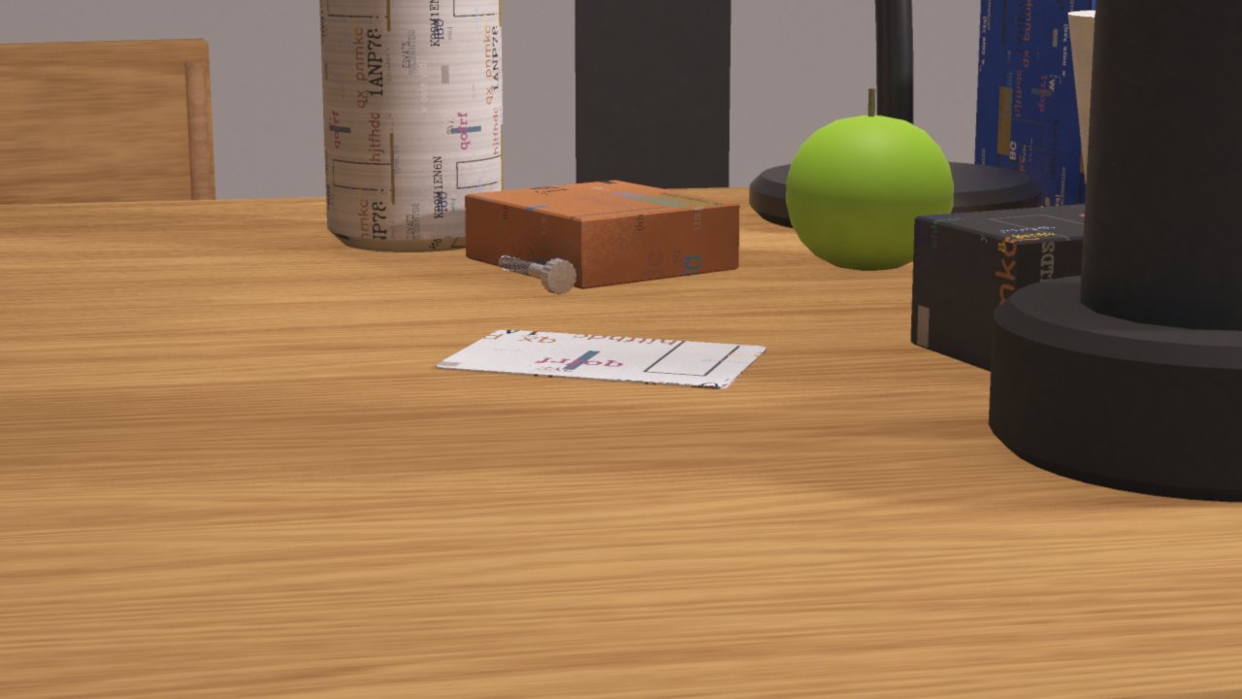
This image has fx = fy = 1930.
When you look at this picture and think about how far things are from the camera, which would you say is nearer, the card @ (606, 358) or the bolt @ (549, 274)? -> The card.
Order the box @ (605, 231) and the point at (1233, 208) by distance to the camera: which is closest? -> The point at (1233, 208).
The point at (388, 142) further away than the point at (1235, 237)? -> Yes.
